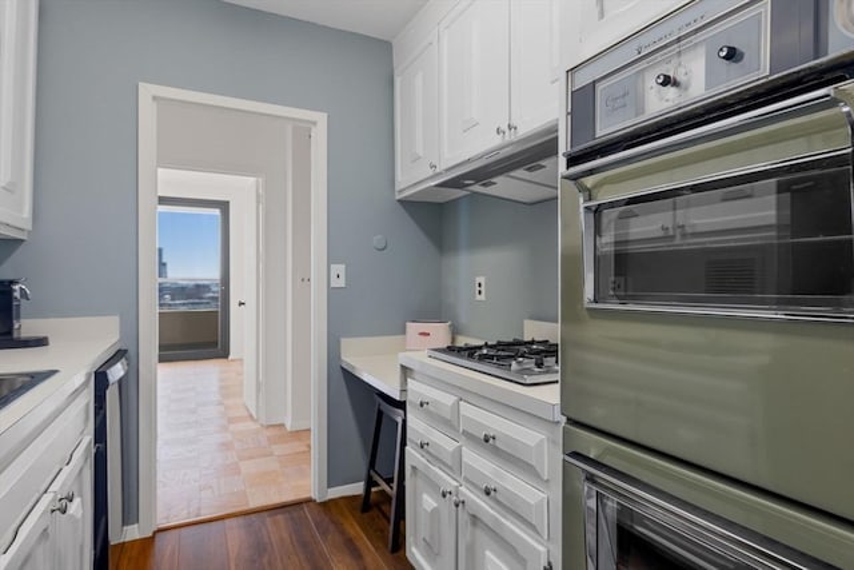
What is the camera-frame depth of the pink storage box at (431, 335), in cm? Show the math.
Edge pixels: (404, 335), (452, 334)
True size parallel to the image plane ≈ 24.3 cm
Size in pixels = √((452 - 404)² + (335 - 334)²) = 48 px
Focal length ≈ 490 px
Depth = focal length × true size / size in pixels = 490 × 24.3 / 48 = 248.1 cm
